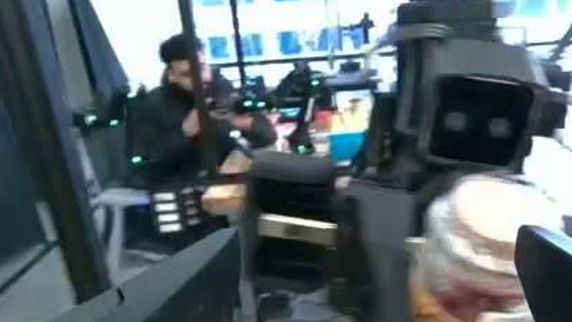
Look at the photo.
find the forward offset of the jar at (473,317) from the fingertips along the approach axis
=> 1.8 cm
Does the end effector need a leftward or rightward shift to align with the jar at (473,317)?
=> right
